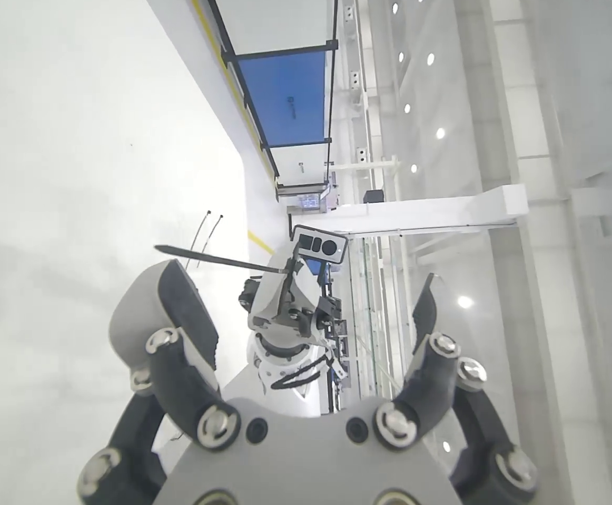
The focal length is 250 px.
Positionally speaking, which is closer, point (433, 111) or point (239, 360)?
point (239, 360)

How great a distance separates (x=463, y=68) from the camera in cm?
321.7

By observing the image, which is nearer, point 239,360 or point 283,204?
point 239,360

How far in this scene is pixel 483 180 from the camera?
122.76 inches

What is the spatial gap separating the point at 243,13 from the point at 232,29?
15.4 centimetres

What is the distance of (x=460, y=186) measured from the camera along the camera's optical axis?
340.0cm

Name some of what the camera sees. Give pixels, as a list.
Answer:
- held zip tie (217,259)

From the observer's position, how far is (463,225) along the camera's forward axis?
9.644ft

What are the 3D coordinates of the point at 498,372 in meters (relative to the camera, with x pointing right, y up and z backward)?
(2.341, -1.454, -2.806)

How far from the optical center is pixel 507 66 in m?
2.501

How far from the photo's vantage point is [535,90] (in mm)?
2438

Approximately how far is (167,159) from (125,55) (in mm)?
120

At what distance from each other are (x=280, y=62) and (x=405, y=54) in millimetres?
3769

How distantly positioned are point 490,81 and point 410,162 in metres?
1.672

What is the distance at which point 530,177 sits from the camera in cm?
239.8

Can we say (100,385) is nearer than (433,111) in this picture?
Yes

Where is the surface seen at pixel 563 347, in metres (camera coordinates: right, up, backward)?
(2.353, -0.857, -2.057)

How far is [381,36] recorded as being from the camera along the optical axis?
4.705m
